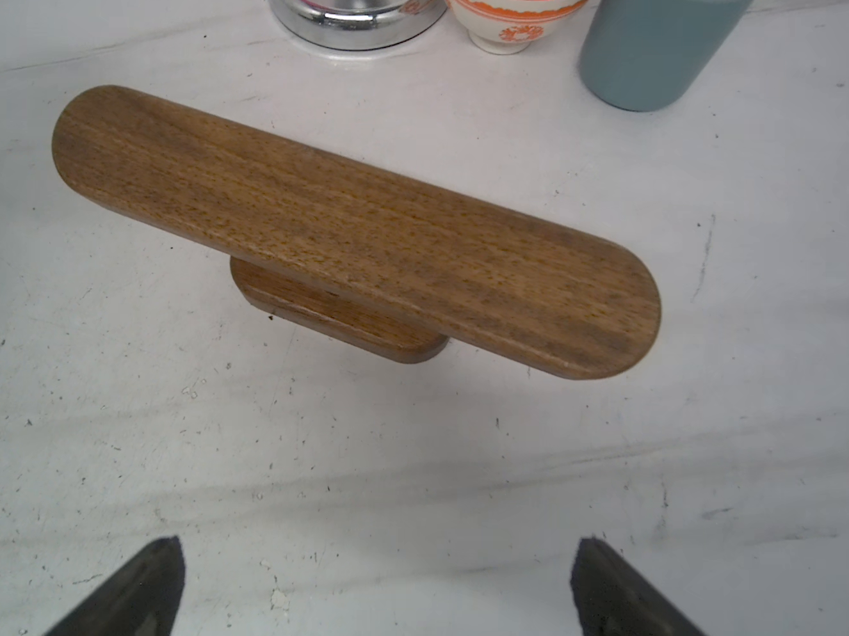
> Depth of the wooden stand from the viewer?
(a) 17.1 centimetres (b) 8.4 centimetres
a
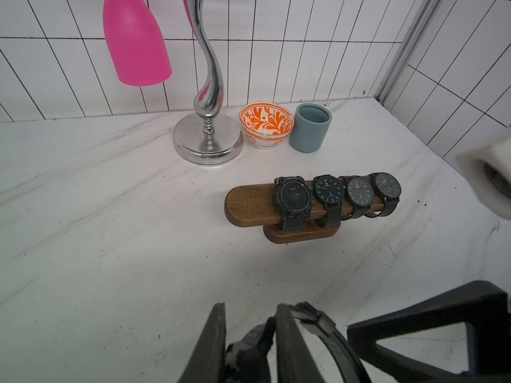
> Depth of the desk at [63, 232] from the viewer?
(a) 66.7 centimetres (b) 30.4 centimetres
b
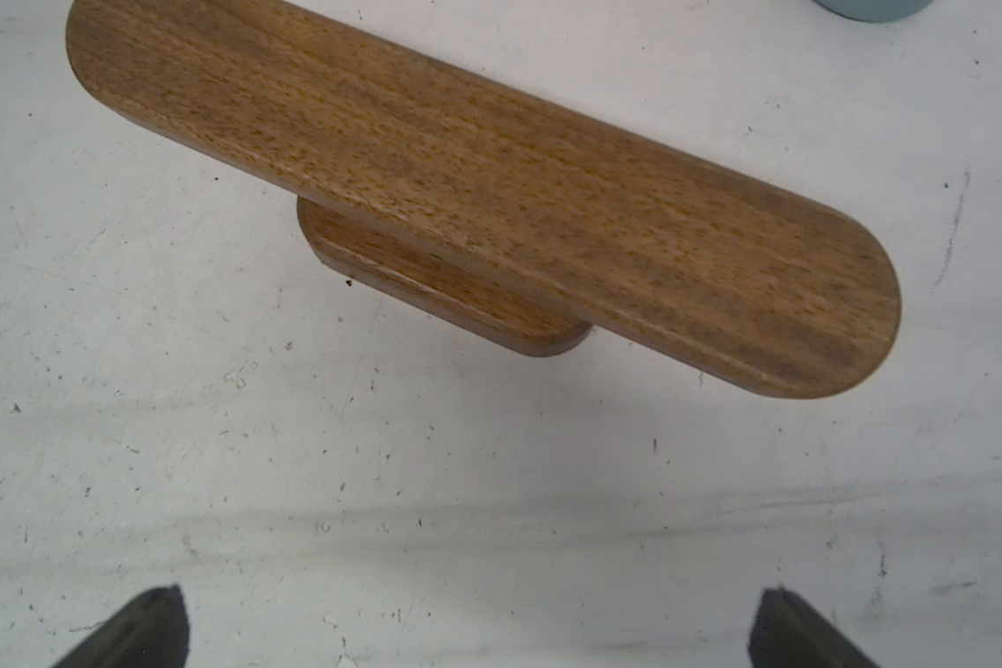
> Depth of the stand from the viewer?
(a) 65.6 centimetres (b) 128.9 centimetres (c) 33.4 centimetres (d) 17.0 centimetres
d
